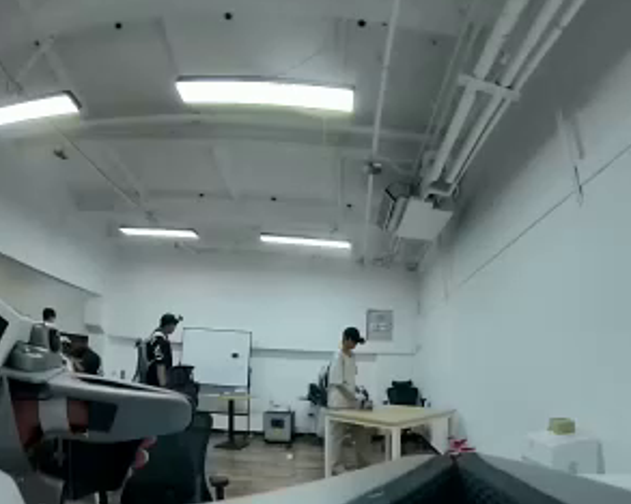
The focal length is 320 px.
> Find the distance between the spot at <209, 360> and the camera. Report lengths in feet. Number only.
19.0
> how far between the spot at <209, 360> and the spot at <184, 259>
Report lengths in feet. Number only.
6.4
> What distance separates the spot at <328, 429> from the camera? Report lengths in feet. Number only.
10.8
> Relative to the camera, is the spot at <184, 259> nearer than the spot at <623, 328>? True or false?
false
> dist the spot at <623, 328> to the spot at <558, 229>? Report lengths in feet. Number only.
2.6
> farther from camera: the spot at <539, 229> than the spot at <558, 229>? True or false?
true
